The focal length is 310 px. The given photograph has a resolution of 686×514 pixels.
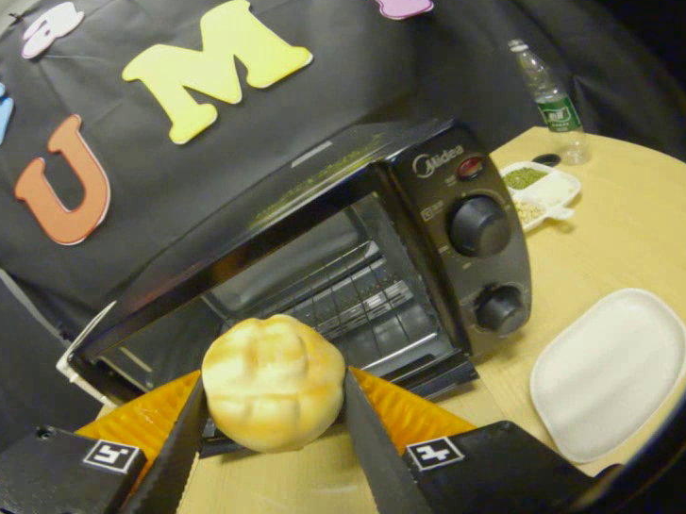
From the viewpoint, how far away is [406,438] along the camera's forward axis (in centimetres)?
8.5

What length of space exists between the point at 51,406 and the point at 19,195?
2.317ft

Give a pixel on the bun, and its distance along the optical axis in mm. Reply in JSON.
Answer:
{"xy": [273, 379], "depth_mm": 114}

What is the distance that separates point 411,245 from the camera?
155 mm

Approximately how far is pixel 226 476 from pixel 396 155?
33.6 centimetres

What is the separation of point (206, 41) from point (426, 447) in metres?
0.794

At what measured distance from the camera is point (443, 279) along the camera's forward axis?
0.165 m

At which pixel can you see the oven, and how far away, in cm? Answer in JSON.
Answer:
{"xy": [324, 259], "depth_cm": 39.0}

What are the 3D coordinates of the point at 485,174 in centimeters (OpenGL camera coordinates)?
(7.7, 4.7, -14.1)

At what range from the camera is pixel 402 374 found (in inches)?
8.49

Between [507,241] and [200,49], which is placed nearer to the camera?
[507,241]

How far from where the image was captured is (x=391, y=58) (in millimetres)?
527

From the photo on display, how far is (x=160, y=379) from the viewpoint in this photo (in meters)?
0.224

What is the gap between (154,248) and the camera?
1.901ft

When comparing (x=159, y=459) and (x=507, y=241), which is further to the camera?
(x=507, y=241)

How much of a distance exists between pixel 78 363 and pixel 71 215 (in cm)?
62.1

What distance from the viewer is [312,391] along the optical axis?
0.117 metres

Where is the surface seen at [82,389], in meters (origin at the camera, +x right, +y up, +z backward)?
(-0.731, -0.467, -0.559)

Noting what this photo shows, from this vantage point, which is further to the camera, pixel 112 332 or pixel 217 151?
pixel 217 151
